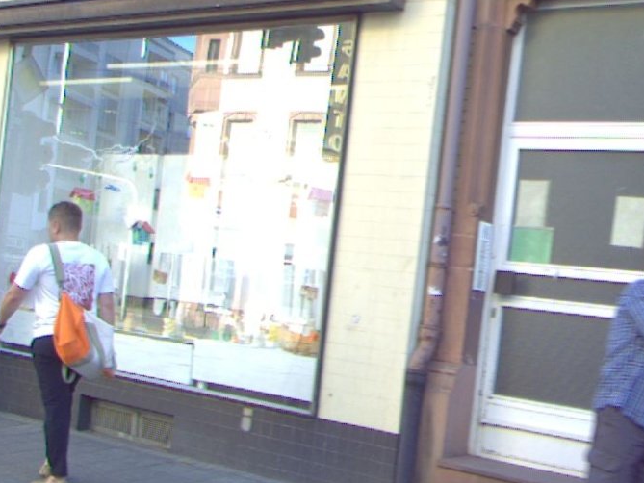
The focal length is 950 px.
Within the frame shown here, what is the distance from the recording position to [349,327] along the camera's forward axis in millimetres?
6585

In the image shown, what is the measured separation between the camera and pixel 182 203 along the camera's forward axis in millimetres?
8932

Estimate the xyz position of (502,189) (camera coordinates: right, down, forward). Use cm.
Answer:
(121, -35, 636)

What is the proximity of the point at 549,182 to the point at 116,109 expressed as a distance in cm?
532

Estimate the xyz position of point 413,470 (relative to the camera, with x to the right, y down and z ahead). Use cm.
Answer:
(58, 142, 607)

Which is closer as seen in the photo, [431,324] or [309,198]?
[431,324]

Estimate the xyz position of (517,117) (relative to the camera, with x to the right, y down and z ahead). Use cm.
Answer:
(131, -80, 638)

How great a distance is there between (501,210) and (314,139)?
266 inches

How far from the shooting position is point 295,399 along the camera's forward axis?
691 centimetres

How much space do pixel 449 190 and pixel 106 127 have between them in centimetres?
488

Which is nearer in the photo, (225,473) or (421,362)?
(421,362)

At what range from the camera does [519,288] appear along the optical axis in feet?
20.2

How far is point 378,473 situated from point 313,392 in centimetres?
83

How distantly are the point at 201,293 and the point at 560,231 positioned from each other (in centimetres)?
340

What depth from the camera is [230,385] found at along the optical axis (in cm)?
734

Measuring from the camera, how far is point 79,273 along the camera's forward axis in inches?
251

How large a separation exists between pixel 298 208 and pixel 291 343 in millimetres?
1208

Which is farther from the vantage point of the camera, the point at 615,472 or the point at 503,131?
the point at 503,131

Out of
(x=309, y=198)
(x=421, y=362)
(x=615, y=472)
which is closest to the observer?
(x=615, y=472)

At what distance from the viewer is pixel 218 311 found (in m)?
8.13

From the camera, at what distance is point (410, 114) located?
6443 millimetres

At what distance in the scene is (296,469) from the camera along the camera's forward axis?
671 cm

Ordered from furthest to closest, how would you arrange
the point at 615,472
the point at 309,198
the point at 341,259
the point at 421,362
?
1. the point at 309,198
2. the point at 341,259
3. the point at 421,362
4. the point at 615,472
